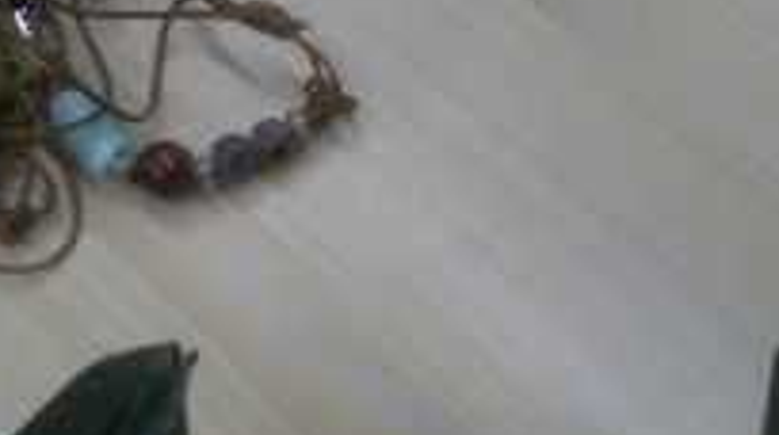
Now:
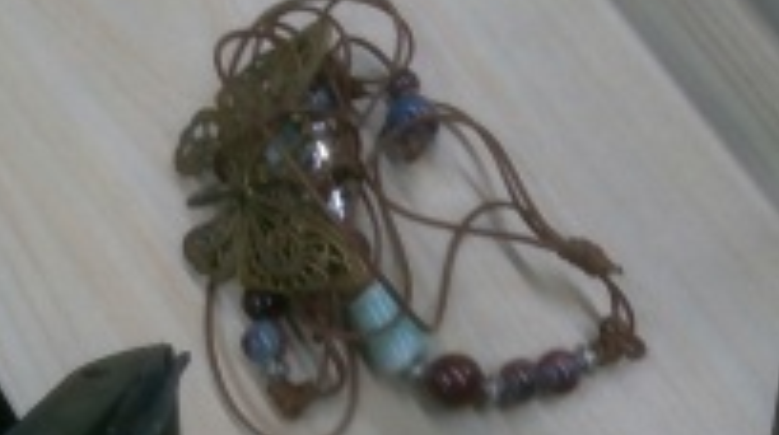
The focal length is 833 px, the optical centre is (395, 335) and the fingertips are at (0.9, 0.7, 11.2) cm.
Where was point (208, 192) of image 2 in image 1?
out of view
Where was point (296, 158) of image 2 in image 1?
out of view
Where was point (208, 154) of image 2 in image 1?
out of view
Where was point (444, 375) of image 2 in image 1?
[152, 163]
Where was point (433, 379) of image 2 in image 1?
[141, 170]
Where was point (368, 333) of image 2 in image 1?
[64, 134]
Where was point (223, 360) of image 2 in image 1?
out of view
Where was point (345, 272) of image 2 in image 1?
[19, 70]
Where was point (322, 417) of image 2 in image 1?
[47, 239]
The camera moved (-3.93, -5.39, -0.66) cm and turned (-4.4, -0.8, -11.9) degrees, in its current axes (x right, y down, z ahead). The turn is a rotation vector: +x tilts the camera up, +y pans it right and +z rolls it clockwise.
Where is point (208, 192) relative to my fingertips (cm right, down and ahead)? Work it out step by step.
Same point in image 1: out of view, so can't triangulate
Depth ≈ 15.2 cm
Right of the camera = (x − centre x) × depth ÷ focal length = (208 − 395) × 15.2 ÷ 833 = -3.4 cm
Down from the camera = (y − centre y) × depth ÷ focal length = (192 − 335) × 15.2 ÷ 833 = -2.6 cm
From the fingertips = (right, down, depth) − fingertips = (-3.4, -2.6, 15.2) − (0.9, 0.7, 11.2) = (-4.3, -3.3, 4.0) cm
If I closed now, would that point be between the fingertips? no
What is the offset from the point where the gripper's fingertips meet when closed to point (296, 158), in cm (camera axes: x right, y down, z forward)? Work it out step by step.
Same point in image 1: out of view, so can't triangulate
Depth ≈ 14.2 cm
Right of the camera = (x − centre x) × depth ÷ focal length = (296 − 395) × 14.2 ÷ 833 = -1.7 cm
Down from the camera = (y − centre y) × depth ÷ focal length = (158 − 335) × 14.2 ÷ 833 = -3.0 cm
From the fingertips = (right, down, depth) − fingertips = (-1.7, -3.0, 14.2) − (0.9, 0.7, 11.2) = (-2.6, -3.7, 3.0) cm
If I closed now, would that point be between the fingertips? no
